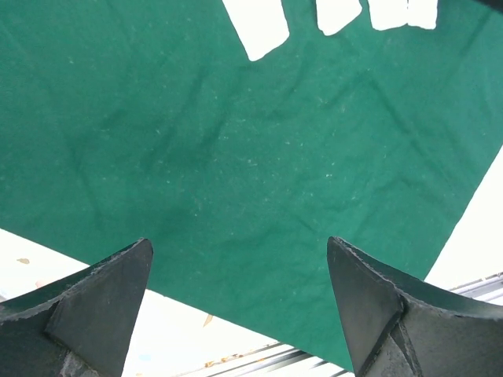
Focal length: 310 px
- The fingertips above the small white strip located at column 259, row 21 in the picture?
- No.
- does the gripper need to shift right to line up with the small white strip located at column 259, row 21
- yes
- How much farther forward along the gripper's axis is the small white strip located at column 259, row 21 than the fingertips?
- Approx. 7.9 in.
